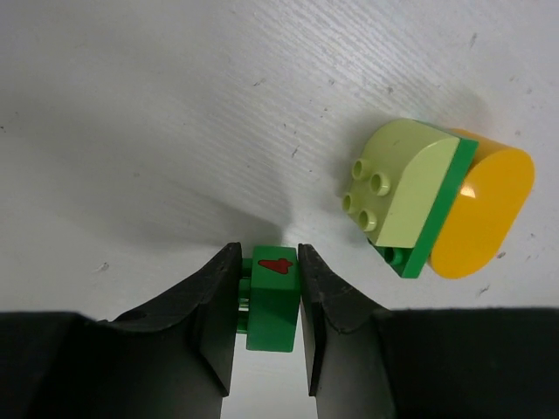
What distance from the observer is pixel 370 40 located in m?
0.130

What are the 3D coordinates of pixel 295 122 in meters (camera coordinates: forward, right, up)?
(0.137, 0.005, 0.037)

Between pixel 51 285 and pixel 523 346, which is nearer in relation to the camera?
pixel 523 346

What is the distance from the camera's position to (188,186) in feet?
0.451

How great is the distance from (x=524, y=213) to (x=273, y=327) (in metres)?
0.165

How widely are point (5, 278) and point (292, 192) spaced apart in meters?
0.122

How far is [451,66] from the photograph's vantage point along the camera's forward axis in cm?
14.3

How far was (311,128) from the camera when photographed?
14.0 centimetres

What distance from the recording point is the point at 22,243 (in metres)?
0.131

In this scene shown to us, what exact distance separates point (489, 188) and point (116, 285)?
163mm

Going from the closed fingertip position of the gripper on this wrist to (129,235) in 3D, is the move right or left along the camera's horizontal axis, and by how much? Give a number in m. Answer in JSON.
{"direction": "left", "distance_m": 0.057}

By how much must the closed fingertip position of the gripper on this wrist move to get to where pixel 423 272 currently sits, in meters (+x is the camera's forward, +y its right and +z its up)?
(0.048, 0.088, -0.018)

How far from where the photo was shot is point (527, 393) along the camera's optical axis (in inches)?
1.14

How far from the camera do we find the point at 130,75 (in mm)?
115

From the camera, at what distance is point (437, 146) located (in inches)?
4.82

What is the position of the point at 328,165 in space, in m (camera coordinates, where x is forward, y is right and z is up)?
(0.150, 0.020, 0.021)

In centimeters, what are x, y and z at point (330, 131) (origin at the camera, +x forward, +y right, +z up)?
(14.3, 2.0, 3.5)

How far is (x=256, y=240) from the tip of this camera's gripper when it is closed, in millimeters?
11

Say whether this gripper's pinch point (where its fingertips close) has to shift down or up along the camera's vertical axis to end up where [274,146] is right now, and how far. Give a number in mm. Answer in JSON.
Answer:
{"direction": "up", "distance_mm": 44}

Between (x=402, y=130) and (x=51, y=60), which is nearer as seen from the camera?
(x=51, y=60)

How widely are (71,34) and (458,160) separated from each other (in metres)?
0.138

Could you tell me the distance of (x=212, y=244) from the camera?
6.02 inches

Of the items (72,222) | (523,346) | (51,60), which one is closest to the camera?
(523,346)

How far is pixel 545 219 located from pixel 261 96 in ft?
0.621

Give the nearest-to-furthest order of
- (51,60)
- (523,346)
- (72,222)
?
(523,346) → (51,60) → (72,222)

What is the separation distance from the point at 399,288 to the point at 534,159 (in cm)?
9.9
